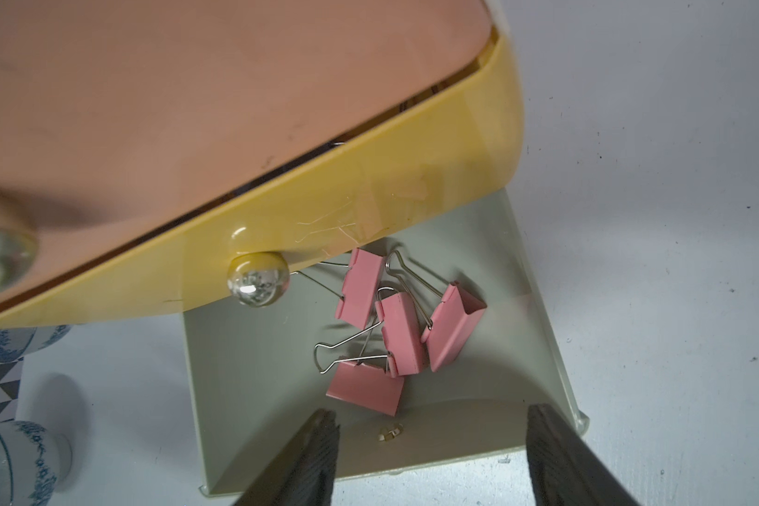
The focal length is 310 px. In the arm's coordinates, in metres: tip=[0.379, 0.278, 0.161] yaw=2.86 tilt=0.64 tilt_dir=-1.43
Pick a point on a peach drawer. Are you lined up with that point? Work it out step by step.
Peach drawer: at (184, 69)
Where the gripper would land if lowered straight down: (465, 337)
Offset right in the picture ≈ -0.020 m
Offset up in the picture ≈ 0.068 m
Picture right, in the arm's axes = (cos(yaw), sin(yaw)) = (cos(2.86), sin(2.86)) = (-0.961, 0.278)
Picture up, in the arm's axes = (-sin(yaw), cos(yaw)) = (-0.278, -0.961)
Move = offset right * picture right + offset up * picture up = -0.020 * (-0.961, 0.278) + 0.068 * (-0.278, -0.961) = (0.000, -0.071) m
New position = tip + move = (0.379, 0.278) + (0.000, -0.071) = (0.379, 0.207) m
Distance to move = sqrt(0.000^2 + (-0.071)^2) = 0.071 m
Lined up (within 0.02 m)? 0.071 >= 0.02, so no
